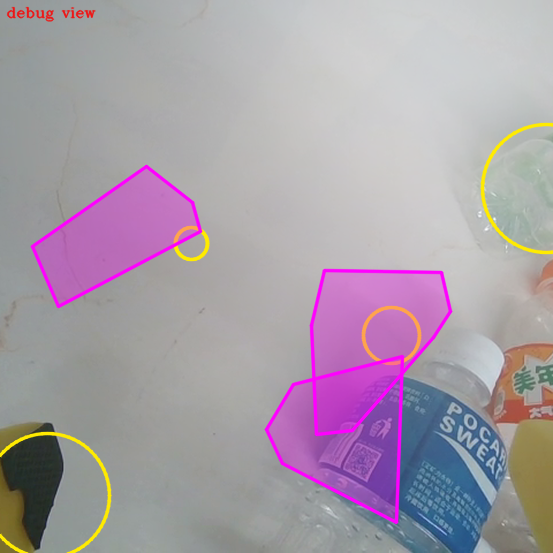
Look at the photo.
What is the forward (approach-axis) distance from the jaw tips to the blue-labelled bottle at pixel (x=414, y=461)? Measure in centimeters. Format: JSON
{"answer_cm": 4.7}
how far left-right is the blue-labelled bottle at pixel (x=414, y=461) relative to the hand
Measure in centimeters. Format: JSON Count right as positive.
{"right_cm": 4.7}
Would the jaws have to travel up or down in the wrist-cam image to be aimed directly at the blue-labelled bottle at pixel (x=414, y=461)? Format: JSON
{"answer": "down"}
